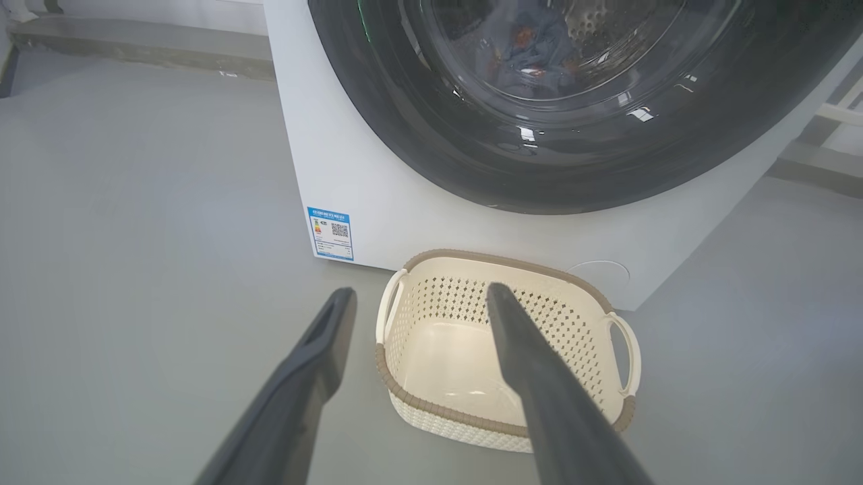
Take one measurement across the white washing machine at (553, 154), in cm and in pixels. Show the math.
Actual span ≈ 58.1 cm
Endpoints: (292, 154), (777, 154)
Apparent span = 777 - 292 = 485 px
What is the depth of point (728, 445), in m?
0.434
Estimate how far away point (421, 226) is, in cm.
49.8
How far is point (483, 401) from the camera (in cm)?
45.9
